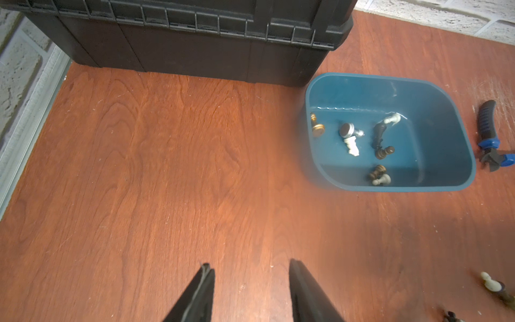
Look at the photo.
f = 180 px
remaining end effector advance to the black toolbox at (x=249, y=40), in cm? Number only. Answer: 21.4
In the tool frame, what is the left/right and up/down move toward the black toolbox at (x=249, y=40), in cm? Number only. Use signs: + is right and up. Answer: [-0.6, 11.5]
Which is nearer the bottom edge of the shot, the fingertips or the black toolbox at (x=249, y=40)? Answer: the fingertips
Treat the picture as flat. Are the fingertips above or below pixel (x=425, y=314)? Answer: above
